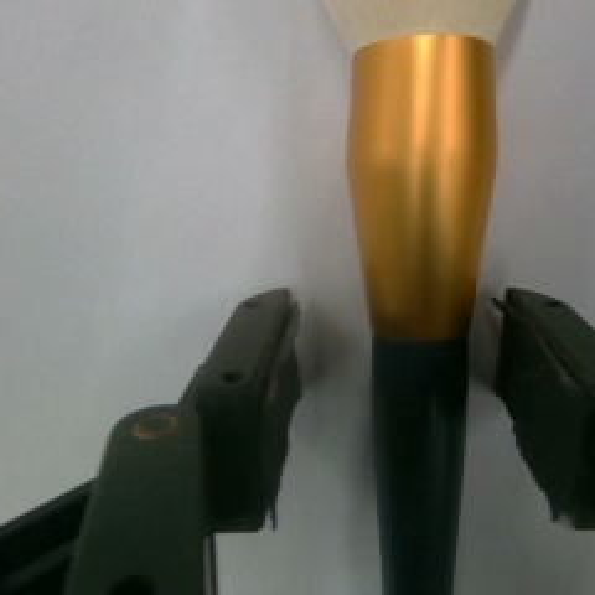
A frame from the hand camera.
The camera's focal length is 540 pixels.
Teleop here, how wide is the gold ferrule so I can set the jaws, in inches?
Roughly 0.8 in
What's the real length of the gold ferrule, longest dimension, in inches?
Roughly 1.7 in
